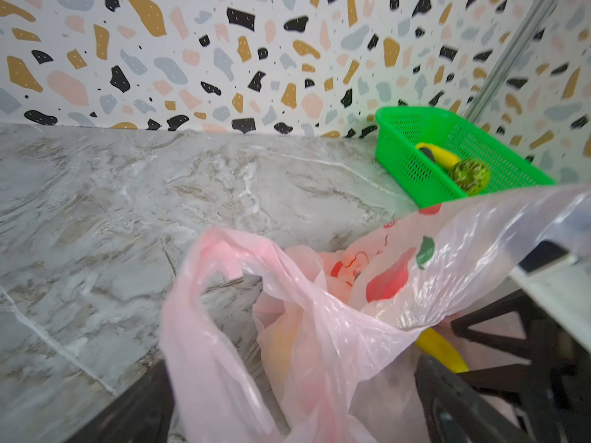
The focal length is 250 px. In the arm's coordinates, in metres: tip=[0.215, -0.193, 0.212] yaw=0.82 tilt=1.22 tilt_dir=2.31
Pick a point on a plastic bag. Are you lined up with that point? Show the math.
Plastic bag: at (362, 342)
Going straight down, the gripper lands at: (257, 432)
Offset right in the image ≈ 0.051 m
Offset up in the image ≈ 0.030 m
Image right, in the arm's axes = (cos(yaw), sin(yaw)) = (cos(0.82), sin(0.82)) = (0.682, 0.731)
Image up, in the arm's axes = (-sin(yaw), cos(yaw)) = (-0.731, 0.682)
Move = offset right × image right + offset up × image up = 0.051 × (0.682, 0.731) + 0.030 × (-0.731, 0.682) = (0.013, 0.058) m
New position = tip + move = (0.215, -0.193) + (0.013, 0.058) = (0.228, -0.135) m
Distance to move = √(0.013² + 0.058²) = 0.059 m
Lined up (within 0.02 m)? 0.059 ≥ 0.02, so no
